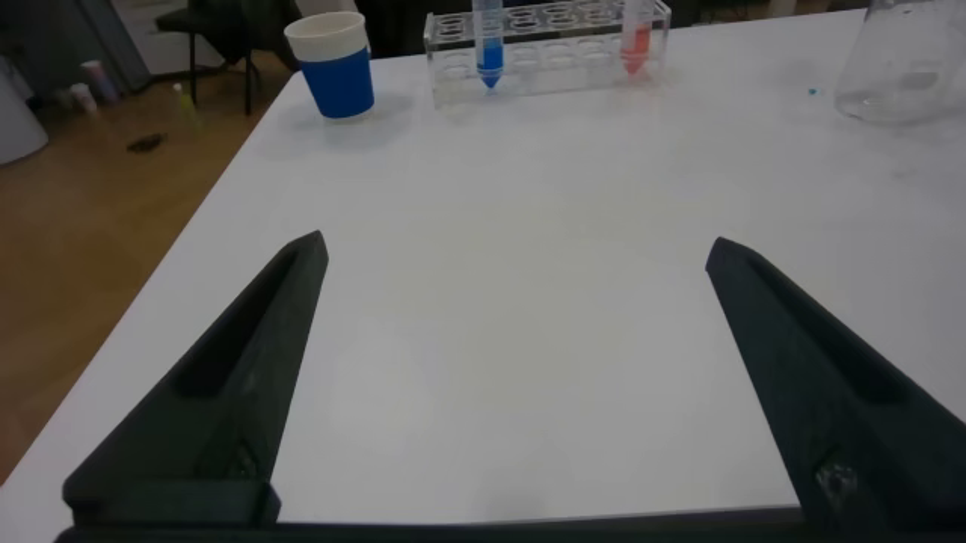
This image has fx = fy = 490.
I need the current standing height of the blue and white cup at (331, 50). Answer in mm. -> 91
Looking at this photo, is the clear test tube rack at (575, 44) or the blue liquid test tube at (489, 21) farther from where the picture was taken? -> clear test tube rack
